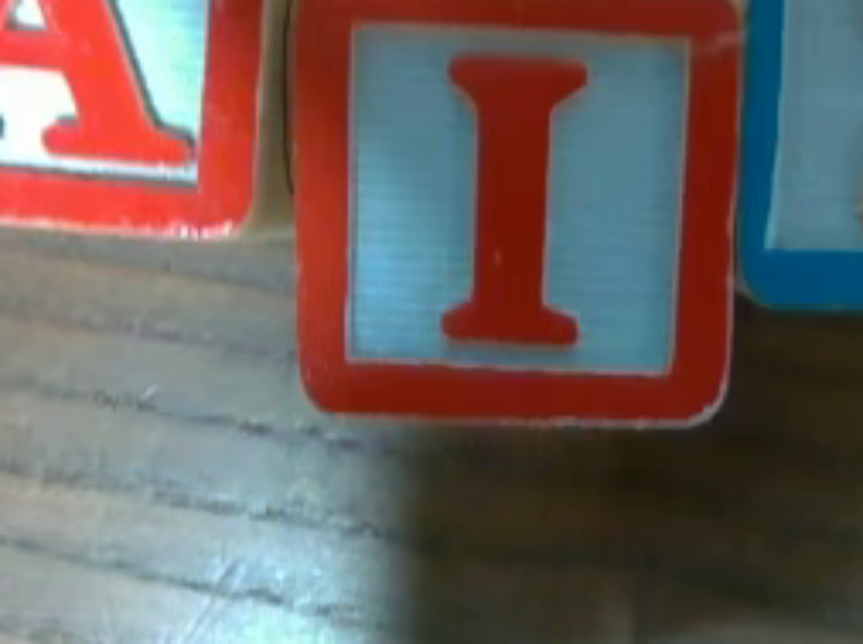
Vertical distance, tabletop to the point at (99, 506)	0.0 centimetres.
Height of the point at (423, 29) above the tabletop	3.0 centimetres.
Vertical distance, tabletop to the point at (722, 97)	3.0 centimetres.
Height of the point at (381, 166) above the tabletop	3.0 centimetres.
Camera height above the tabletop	10.7 centimetres.
